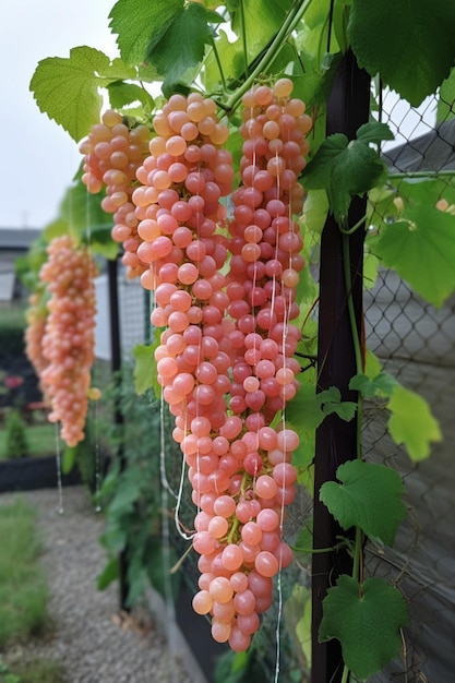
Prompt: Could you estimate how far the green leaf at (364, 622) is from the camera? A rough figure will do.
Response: roughly 76 centimetres

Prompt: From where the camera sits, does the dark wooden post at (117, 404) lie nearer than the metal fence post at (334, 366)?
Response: no

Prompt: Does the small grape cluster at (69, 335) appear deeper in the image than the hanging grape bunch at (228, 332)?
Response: yes

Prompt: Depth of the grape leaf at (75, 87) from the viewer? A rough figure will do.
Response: roughly 86 centimetres

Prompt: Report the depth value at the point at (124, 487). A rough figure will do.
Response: roughly 253 centimetres

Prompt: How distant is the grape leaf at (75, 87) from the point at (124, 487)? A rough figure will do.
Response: roughly 183 centimetres

